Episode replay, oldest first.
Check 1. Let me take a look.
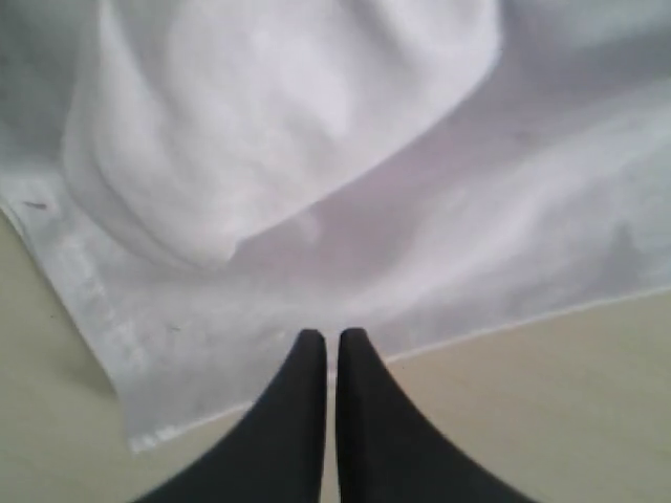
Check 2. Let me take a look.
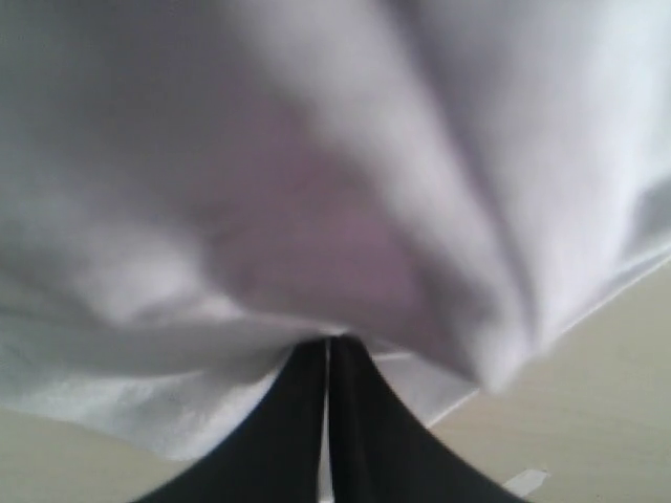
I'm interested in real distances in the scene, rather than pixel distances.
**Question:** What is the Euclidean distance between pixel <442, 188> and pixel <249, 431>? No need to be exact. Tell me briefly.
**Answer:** Estimated: 59 millimetres.

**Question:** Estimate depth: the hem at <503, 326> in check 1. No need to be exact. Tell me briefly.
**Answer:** Somewhere near 183 millimetres.

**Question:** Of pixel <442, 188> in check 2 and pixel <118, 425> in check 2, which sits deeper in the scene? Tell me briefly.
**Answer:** Pixel <118, 425> in check 2, I'd say.

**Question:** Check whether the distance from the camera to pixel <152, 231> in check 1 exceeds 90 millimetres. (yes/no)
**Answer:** yes

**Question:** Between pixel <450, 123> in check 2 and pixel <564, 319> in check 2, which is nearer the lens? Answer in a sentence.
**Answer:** That would be pixel <450, 123> in check 2.

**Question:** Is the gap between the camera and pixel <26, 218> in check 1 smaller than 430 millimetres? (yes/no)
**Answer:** yes

